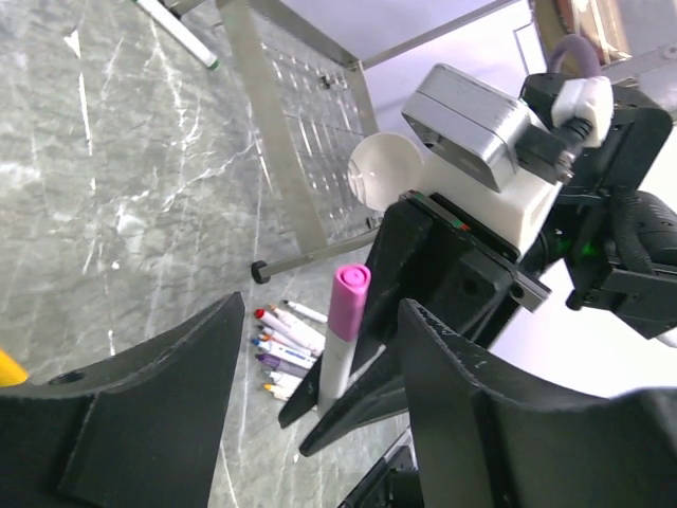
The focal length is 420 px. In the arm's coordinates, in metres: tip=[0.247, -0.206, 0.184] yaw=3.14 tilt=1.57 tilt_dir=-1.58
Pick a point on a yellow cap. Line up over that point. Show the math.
Yellow cap: pixel (19, 376)
Going straight down, the gripper lands at: (320, 305)
Gap right in the image ~ -0.014 m
Gap up in the image ~ -0.003 m
Image right, in the arm's axes = (cos(yaw), sin(yaw)) = (cos(3.14), sin(3.14)) = (-1.000, 0.002)
Image up, in the arm's axes = (-sin(yaw), cos(yaw)) = (-0.002, -1.000)
Move = gap right * image right + gap up * image up = -0.014 * (-1.000, 0.002) + (-0.003) * (-0.002, -1.000) = (0.014, 0.003) m
New position = tip + move = (0.247, -0.206) + (0.014, 0.003) = (0.261, -0.203) m
Length of the move = sqrt(0.014**2 + 0.003**2) = 0.014 m
Lined up before moving (within 0.02 m)? 0.014 < 0.02, so yes
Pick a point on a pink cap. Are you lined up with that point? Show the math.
Pink cap: pixel (351, 279)
Going straight down, the gripper lands at: (320, 305)
Gap right in the image ~ -0.012 m, ignoring height (the point only appears right of the landing spot because of the viewpoint)
Gap up in the image ~ -0.003 m
Image right, in the arm's axes = (cos(yaw), sin(yaw)) = (cos(3.14), sin(3.14)) = (-1.000, 0.002)
Image up, in the arm's axes = (-sin(yaw), cos(yaw)) = (-0.002, -1.000)
Move = gap right * image right + gap up * image up = -0.012 * (-1.000, 0.002) + (-0.003) * (-0.002, -1.000) = (0.012, 0.003) m
New position = tip + move = (0.247, -0.206) + (0.012, 0.003) = (0.259, -0.203) m
Length of the move = sqrt(0.012**2 + 0.003**2) = 0.012 m
Lined up (within 0.02 m)? 0.012 < 0.02, so yes
